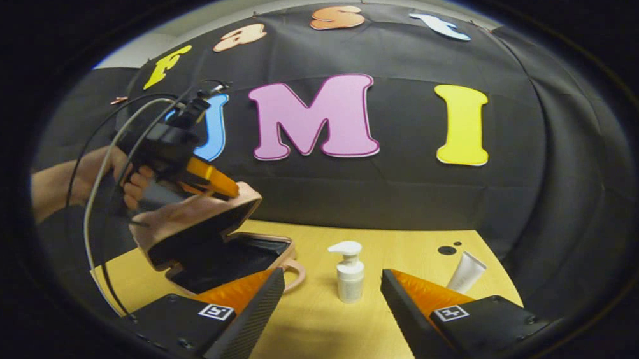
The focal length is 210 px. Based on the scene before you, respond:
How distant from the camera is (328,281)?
39.1 cm

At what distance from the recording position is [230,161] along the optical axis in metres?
0.650

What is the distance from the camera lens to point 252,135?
0.604m

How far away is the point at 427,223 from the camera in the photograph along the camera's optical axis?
551mm

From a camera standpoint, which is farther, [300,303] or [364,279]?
[364,279]

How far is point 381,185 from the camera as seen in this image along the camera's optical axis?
1.803 ft

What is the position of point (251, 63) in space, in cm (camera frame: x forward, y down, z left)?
(55.5, -44.8, 23.3)

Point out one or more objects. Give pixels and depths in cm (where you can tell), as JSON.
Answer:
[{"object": "small pale pink suitcase", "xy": [192, 220]}, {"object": "white pump bottle", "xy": [349, 275], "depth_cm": 29.4}, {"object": "white tube", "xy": [466, 272], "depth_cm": 22.2}, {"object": "wooden table", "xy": [316, 338], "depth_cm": 23.2}]

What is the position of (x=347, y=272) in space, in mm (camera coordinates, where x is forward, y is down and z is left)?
(295, 171, -44)

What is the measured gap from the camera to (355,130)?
1.716 feet

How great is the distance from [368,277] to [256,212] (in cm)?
47.6

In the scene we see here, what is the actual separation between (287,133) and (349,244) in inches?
16.08

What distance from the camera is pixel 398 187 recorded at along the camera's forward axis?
538 mm

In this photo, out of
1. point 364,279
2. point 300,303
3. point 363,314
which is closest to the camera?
point 363,314

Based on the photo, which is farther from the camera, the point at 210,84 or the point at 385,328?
the point at 210,84

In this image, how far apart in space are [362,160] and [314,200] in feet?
0.661

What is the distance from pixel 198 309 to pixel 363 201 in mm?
549

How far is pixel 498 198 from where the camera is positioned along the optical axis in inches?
17.83
